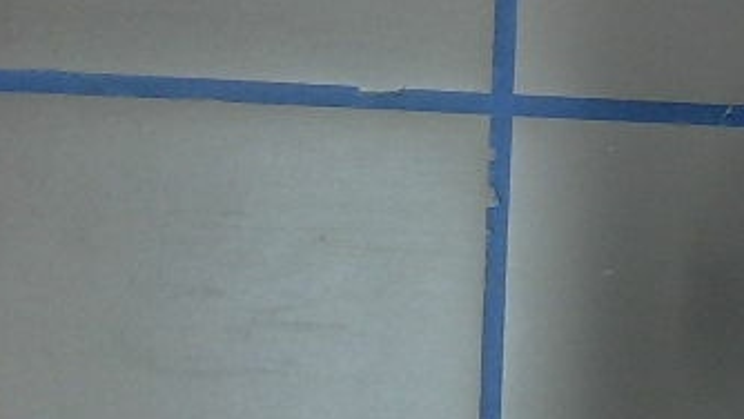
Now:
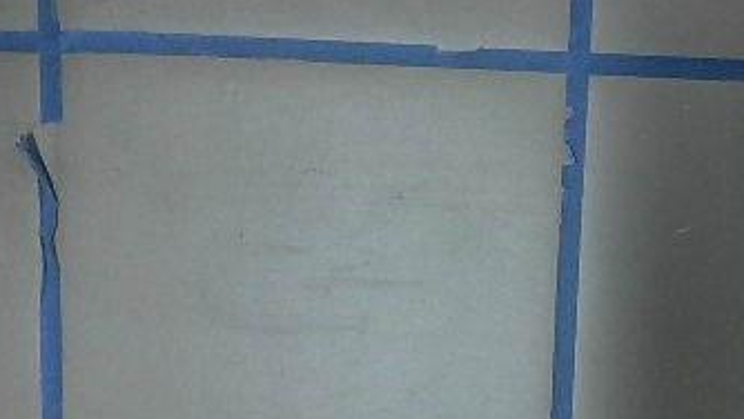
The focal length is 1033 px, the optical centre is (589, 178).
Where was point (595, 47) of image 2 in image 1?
[519, 89]
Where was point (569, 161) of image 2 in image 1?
[493, 203]
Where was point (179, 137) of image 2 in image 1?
[95, 178]
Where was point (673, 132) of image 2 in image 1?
[599, 174]
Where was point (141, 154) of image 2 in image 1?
[56, 196]
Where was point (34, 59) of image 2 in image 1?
out of view
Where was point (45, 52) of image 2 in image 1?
out of view
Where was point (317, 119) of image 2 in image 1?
[237, 160]
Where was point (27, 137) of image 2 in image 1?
out of view
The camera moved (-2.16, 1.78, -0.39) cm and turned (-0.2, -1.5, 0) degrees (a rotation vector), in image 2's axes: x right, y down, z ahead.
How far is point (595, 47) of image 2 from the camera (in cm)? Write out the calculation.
Same point in image 1: (519, 89)
Lens distortion: small
With the camera's turn undone = (519, 89) rotated by (0.2, 1.5, 0) degrees = (546, 85)
Disparity in x = 546 - 595 = -49 px
Pixels from centre = 546 - 589 = -43 px
Depth = (focal length * move right - pixels from centre * move ahead) / disparity = (1033 * (-2.16) - (-43) * (-0.39)) / (-49) = (-2231.28 - 16.77) / (-49) = -2248.05 / (-49) = 45.9 cm
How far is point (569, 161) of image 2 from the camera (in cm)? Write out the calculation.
Same point in image 1: (493, 203)
Lens distortion: small
With the camera's turn undone = (493, 203) rotated by (0.2, 1.5, 0) degrees = (520, 199)
Disparity in x = 520 - 569 = -49 px
Pixels from centre = 520 - 589 = -69 px
Depth = (focal length * move right - pixels from centre * move ahead) / disparity = (1033 * (-2.16) - (-69) * (-0.39)) / (-49) = (-2231.28 - 26.91) / (-49) = -2258.19 / (-49) = 46.1 cm
